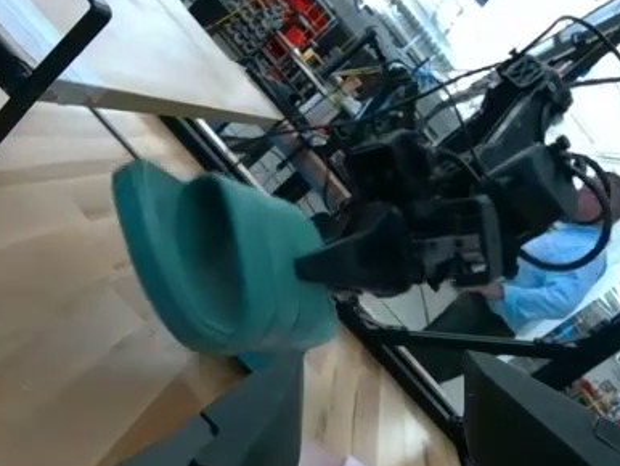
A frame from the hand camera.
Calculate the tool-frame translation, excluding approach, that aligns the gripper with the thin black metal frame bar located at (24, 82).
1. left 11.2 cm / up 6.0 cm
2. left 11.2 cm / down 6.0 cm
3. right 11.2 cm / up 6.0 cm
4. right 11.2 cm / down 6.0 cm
1.
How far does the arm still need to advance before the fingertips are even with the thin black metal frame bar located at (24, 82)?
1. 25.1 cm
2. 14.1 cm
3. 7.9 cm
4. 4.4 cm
3.
